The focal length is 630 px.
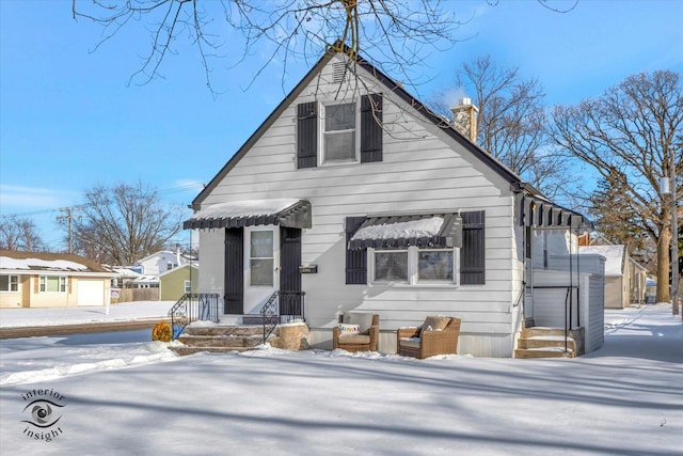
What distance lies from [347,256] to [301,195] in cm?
171

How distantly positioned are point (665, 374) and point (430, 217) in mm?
4732

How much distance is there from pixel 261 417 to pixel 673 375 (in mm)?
6469

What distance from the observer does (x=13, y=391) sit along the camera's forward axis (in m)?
8.13

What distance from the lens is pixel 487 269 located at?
466 inches

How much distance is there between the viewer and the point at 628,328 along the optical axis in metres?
20.2

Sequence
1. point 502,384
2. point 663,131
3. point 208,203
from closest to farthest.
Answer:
1. point 502,384
2. point 208,203
3. point 663,131

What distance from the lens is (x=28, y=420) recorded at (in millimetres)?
6562

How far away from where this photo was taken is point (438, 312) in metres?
12.2

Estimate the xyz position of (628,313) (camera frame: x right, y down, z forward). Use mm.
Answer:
(14102, 4202, 31188)

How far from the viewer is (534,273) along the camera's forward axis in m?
13.3

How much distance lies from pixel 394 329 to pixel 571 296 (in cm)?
368

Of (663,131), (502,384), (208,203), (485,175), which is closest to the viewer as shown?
(502,384)

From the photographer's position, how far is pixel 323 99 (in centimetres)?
1347

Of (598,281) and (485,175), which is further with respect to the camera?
(598,281)

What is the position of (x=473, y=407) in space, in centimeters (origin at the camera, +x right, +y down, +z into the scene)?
(145, 197, 696)

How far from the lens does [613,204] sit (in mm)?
37188

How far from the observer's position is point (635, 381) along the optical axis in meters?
8.77

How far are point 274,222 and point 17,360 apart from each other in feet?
17.8

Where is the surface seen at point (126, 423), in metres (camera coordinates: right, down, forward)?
(-2.16, 1.96, 6.35)

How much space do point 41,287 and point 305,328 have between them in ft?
110

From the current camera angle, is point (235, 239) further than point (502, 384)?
Yes

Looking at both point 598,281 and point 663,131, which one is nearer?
point 598,281
